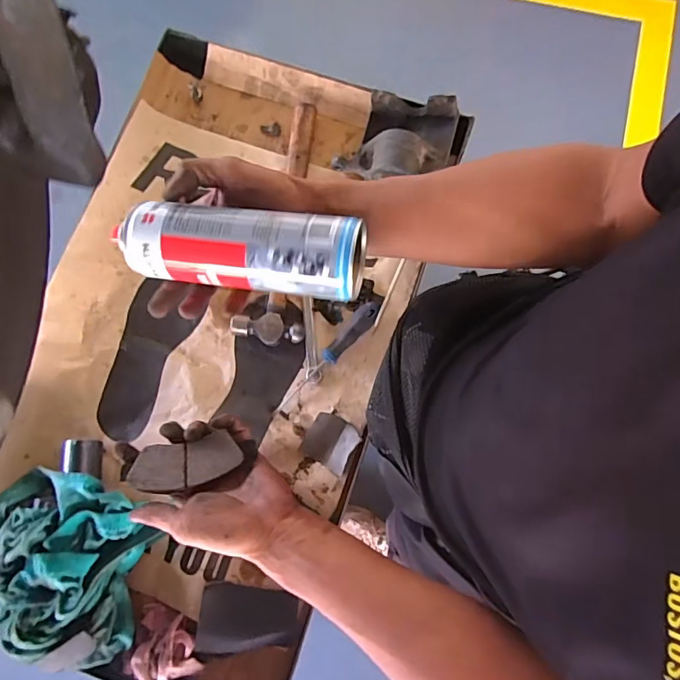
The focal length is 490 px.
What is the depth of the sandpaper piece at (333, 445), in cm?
61.8
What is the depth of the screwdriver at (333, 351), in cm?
63.3
